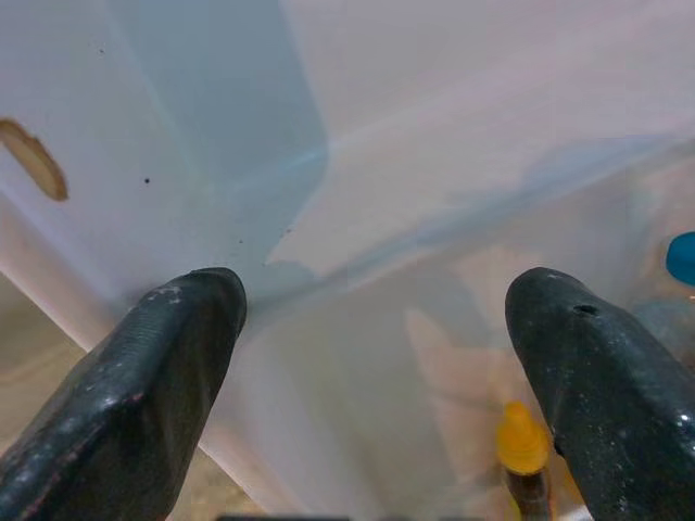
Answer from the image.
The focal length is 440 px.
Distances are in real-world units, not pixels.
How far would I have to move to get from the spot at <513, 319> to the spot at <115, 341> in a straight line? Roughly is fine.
Approx. 8 cm.

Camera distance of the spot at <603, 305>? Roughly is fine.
Approx. 8 cm.

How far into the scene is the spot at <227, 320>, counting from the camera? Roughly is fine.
Approx. 9 cm.

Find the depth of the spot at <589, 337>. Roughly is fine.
Approx. 7 cm.

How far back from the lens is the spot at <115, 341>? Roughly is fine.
Approx. 7 cm.

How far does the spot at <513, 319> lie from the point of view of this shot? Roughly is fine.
Approx. 10 cm.

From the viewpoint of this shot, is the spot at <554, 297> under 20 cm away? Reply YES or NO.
YES.

